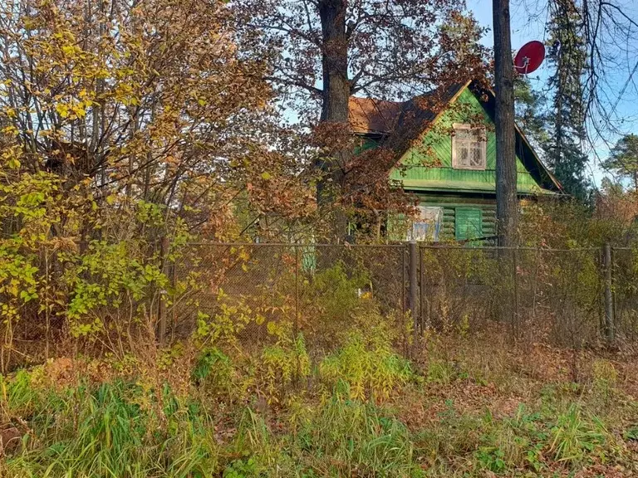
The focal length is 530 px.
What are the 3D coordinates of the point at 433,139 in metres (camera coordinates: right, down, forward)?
(2.65, -2.31, 12.36)

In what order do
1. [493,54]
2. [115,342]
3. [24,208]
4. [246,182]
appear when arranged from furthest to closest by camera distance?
[493,54] → [246,182] → [115,342] → [24,208]

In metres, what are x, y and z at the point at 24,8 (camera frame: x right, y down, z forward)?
(-3.45, -2.70, 6.02)

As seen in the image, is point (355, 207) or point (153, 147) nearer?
point (153, 147)

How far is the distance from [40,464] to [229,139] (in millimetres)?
4501

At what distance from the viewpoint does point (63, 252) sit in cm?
527

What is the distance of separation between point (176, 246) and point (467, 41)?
8762mm

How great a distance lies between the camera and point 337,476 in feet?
11.8

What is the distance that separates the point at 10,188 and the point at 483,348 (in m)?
5.69

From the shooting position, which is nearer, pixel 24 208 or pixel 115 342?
pixel 24 208

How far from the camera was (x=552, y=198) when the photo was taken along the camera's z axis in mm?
15497

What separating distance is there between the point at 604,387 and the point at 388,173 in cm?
606

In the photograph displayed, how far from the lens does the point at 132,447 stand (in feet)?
11.9

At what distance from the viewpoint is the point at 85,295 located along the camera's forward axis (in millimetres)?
5122

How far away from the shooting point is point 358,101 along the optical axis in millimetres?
17250

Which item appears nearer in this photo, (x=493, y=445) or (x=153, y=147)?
(x=493, y=445)

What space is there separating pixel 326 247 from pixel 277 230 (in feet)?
2.92

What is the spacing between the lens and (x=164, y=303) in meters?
5.90

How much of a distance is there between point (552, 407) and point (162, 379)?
143 inches

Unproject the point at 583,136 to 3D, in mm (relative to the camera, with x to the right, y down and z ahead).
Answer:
(4653, -1807, 9444)

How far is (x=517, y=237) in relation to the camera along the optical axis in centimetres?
960

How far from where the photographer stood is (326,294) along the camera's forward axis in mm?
6813

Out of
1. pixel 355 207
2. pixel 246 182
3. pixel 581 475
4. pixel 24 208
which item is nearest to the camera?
pixel 581 475
